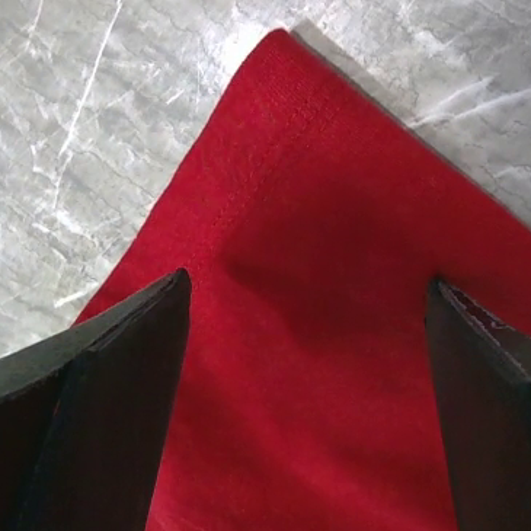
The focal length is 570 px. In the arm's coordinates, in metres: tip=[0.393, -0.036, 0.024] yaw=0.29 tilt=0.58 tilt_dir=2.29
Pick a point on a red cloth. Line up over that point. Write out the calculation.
Red cloth: pixel (310, 218)
Where the gripper would land: (319, 272)
Error right in the image: about -0.003 m
Error up in the image: about 0.015 m
Image right, in the arm's axes = (cos(yaw), sin(yaw)) = (cos(0.29), sin(0.29)) = (0.958, 0.286)
Image up, in the arm's axes = (-sin(yaw), cos(yaw)) = (-0.286, 0.958)
Move = error right * image right + error up * image up = -0.003 * (0.958, 0.286) + 0.015 * (-0.286, 0.958) = (-0.007, 0.014) m
Target = tip + move = (0.393, -0.036) + (-0.007, 0.014) = (0.386, -0.022) m
Distance to move = sqrt((-0.007)^2 + 0.014^2) = 0.016 m
Already lined up (within 0.02 m)? 0.016 < 0.02, so yes
